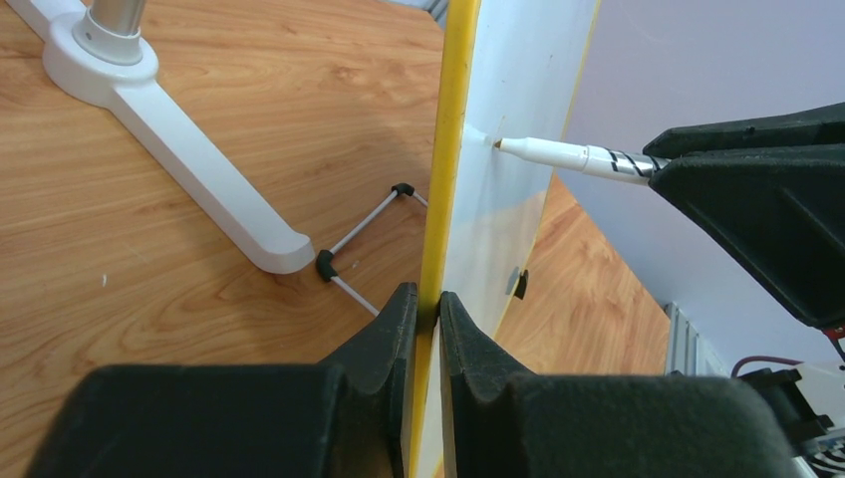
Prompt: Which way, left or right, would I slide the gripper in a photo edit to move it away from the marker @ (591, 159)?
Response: Left.

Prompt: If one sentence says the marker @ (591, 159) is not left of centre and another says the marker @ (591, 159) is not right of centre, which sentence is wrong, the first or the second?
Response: The second.

